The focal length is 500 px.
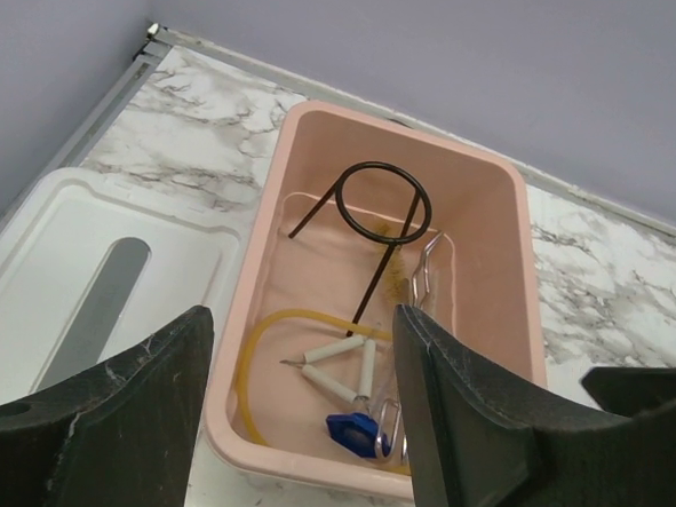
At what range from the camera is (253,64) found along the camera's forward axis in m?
0.645

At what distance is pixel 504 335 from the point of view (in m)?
0.376

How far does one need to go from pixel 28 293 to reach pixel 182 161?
0.202 m

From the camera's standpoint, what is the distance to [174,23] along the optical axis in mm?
646

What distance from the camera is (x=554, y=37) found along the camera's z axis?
0.550 meters

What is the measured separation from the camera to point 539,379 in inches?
13.00

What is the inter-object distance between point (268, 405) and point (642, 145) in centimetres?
55.9

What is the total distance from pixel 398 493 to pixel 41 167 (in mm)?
479

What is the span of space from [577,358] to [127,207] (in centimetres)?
48.6

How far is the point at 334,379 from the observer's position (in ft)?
1.437

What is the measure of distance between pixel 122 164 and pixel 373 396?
0.339 metres

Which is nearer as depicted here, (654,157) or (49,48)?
(49,48)

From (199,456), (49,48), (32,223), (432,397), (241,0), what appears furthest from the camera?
(241,0)

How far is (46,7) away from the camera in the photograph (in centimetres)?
44.4

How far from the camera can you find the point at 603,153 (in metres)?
0.653

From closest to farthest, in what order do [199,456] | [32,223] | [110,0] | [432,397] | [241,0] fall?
[432,397]
[199,456]
[32,223]
[110,0]
[241,0]

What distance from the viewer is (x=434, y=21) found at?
1.861ft

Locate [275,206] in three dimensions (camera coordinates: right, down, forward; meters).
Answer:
(-0.044, -0.033, 0.348)

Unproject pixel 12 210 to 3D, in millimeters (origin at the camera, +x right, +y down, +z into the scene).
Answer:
(-314, -42, 467)

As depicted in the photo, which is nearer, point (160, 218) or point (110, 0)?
point (160, 218)

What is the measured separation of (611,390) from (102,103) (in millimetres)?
572

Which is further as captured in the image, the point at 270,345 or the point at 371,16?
the point at 371,16

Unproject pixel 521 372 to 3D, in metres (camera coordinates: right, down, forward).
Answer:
(0.127, 0.082, 0.344)
